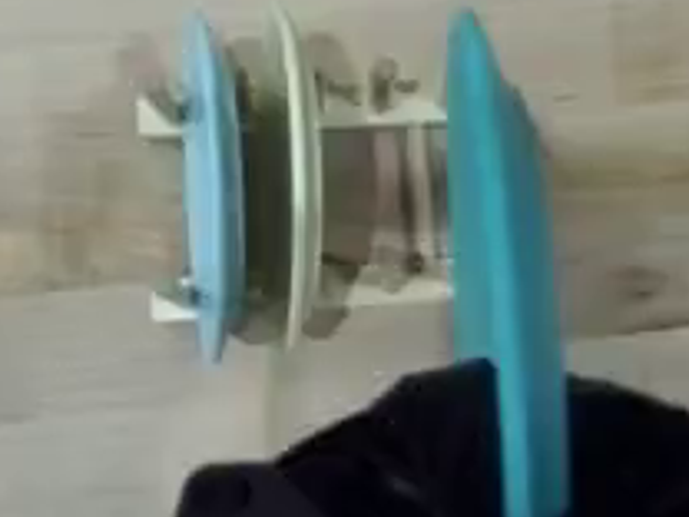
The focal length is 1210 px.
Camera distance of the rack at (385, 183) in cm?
47 centimetres
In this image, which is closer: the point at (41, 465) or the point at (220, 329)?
the point at (220, 329)
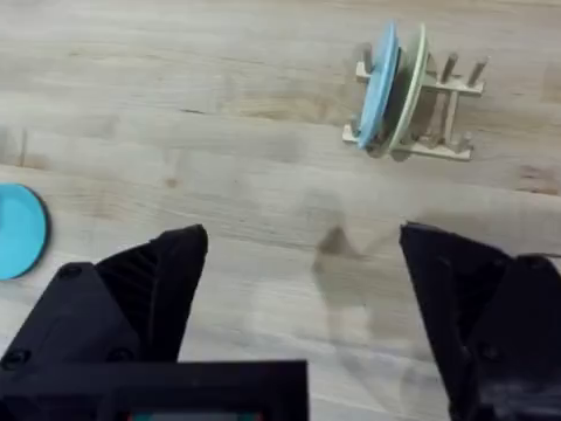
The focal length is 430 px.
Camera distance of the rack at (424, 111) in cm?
43 centimetres
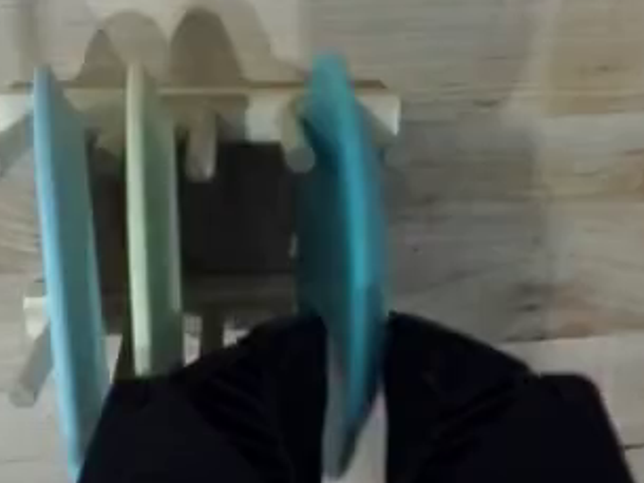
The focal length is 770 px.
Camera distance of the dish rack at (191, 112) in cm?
24 centimetres
